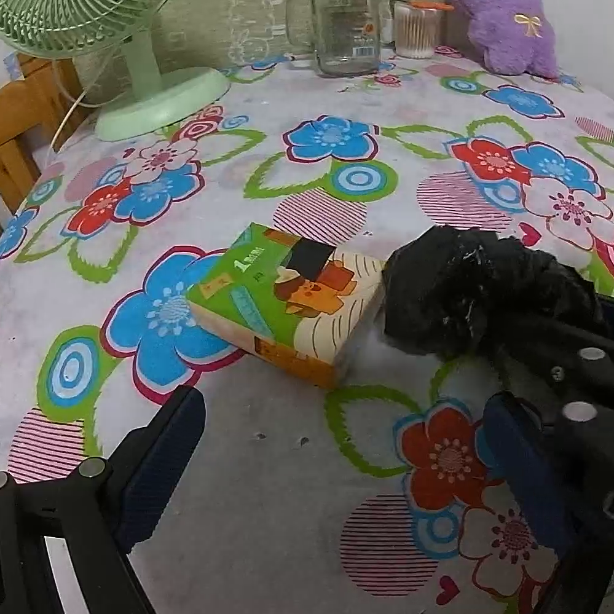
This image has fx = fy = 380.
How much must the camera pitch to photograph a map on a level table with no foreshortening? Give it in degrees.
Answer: 38°
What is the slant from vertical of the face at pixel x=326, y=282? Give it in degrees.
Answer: 85°
